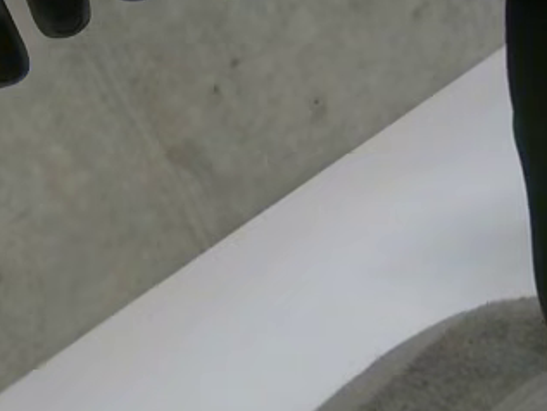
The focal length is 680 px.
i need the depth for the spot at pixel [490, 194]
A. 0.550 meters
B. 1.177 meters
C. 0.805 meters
A. 0.550 meters
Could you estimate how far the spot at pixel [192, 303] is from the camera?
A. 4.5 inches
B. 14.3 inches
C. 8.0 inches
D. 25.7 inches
D. 25.7 inches
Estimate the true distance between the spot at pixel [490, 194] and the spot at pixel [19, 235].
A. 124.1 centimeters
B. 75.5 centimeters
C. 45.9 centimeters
C. 45.9 centimeters
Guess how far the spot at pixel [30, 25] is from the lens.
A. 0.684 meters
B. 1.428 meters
A. 0.684 meters
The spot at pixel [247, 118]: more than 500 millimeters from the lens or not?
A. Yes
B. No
A. Yes
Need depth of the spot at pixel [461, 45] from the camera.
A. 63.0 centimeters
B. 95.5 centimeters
B. 95.5 centimeters
